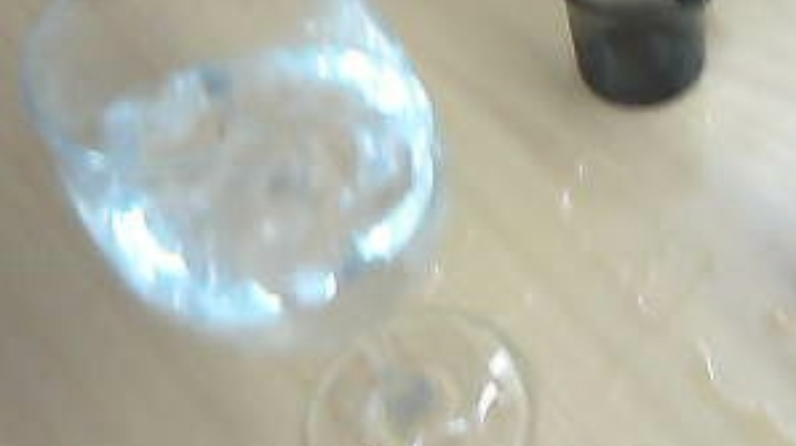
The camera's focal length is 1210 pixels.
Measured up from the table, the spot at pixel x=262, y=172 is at 6 inches.
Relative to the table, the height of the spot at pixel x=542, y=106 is 0 inches.
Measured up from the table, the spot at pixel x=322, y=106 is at 7 inches.
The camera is 15 inches above the table.
